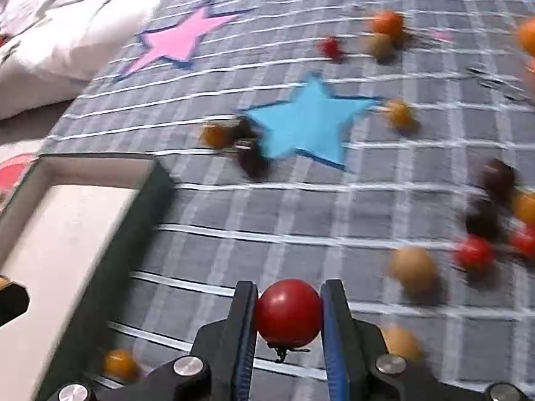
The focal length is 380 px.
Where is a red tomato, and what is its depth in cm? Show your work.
Position in the image: (289, 312)
Edges: (267, 288), (311, 341)
Size in the image = √((311 − 267)² + (341 − 288)²) = 69 px
Physical size ≈ 2.0 cm
Depth = focal length × physical size / size in the image = 380 × 2.0 / 69 = 11.0 cm
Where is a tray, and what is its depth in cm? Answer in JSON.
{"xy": [162, 178], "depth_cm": 30.7}
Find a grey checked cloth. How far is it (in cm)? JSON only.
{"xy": [358, 171], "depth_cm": 27.5}
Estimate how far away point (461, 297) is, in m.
0.197
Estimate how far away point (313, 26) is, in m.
0.431
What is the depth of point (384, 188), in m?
0.260
